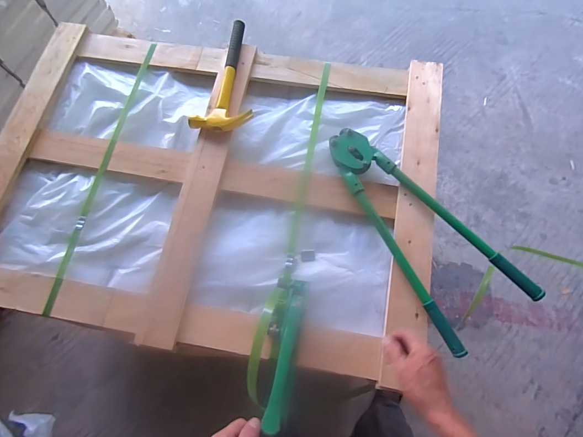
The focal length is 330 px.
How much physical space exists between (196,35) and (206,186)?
1720mm

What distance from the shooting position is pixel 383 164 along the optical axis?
2.399 ft

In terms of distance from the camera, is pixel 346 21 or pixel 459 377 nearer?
pixel 459 377

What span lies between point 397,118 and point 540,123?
1.489 metres

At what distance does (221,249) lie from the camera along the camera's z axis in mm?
710

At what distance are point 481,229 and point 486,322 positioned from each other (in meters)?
0.422

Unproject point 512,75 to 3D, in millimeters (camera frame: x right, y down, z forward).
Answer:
(1312, -847, 1932)

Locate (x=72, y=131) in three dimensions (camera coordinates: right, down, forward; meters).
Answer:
(-0.556, -0.222, 0.824)

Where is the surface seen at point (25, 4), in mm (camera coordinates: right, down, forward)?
(-1156, -931, 1416)

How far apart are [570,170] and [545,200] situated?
0.256 meters

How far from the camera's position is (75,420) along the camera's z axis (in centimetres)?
134.8

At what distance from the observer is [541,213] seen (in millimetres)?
1576

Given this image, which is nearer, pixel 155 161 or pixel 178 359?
pixel 155 161

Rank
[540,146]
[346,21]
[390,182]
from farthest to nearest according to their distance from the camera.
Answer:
[346,21] > [540,146] > [390,182]

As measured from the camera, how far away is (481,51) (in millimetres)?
2044

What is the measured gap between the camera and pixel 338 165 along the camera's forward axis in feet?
2.497

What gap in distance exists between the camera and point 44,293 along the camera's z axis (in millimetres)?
695

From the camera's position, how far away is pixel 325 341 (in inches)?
25.47

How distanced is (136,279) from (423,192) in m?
0.661

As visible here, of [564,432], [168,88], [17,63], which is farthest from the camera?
[17,63]

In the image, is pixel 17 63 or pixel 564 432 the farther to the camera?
pixel 17 63

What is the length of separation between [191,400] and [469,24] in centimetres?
270.7

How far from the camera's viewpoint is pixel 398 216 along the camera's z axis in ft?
2.326
